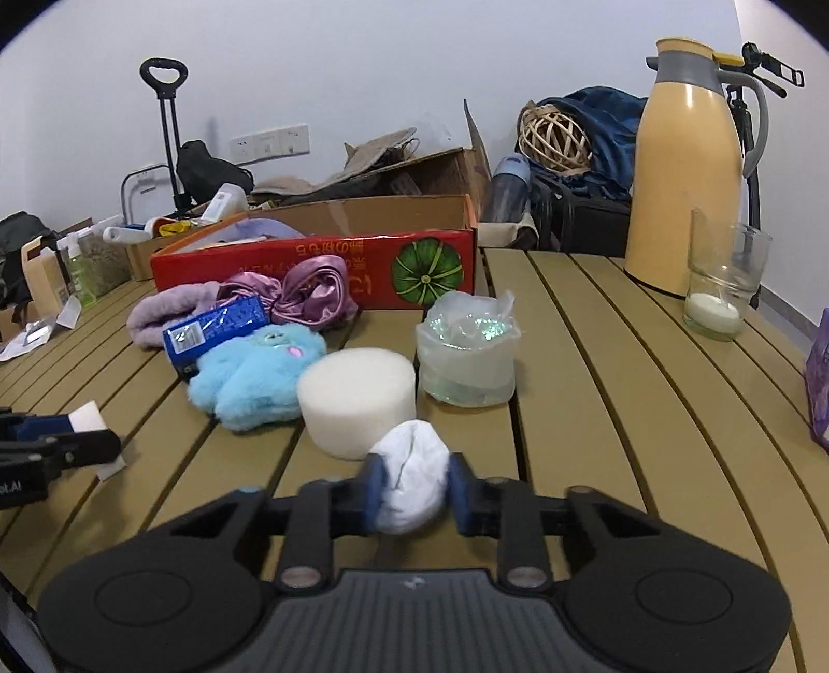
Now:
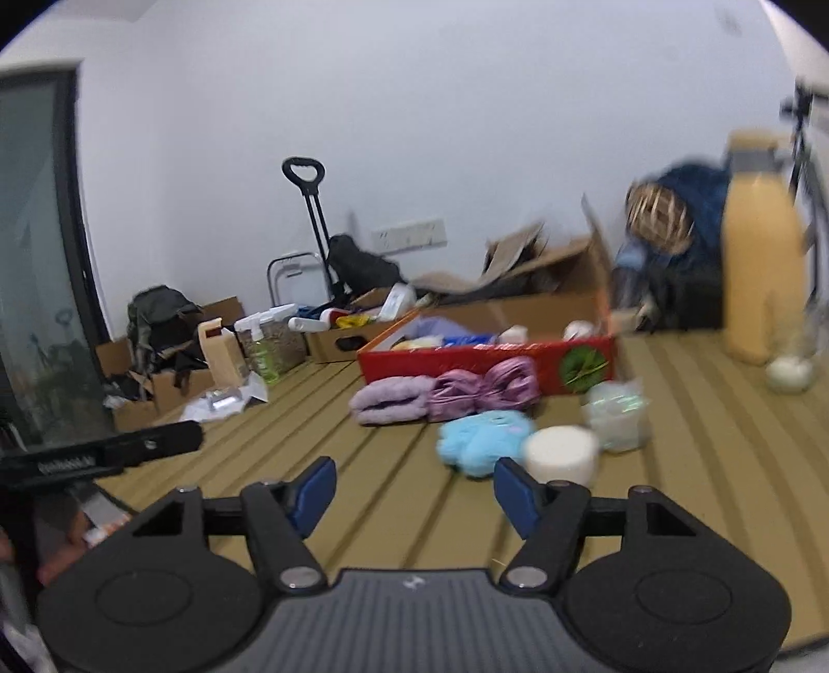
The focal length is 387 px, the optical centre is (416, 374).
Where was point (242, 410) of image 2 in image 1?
[47, 341]
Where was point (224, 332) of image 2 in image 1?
[44, 251]
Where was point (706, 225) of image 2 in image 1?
[611, 153]
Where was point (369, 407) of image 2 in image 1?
[147, 325]
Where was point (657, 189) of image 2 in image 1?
[556, 110]
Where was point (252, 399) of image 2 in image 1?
[57, 327]
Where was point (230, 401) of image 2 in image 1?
[43, 332]
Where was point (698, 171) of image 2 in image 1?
[609, 96]
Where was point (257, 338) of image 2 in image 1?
[73, 254]
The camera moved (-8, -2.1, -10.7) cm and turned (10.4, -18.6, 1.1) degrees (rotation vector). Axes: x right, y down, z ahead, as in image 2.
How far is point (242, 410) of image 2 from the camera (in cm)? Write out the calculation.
Match in image 1: (47, 341)
Lens distortion: too large to triangulate
Estimated depth ≈ 59.8 cm
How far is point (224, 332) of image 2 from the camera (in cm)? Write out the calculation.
Match in image 1: (44, 251)
Lens distortion: too large to triangulate
Estimated depth ≈ 69.2 cm
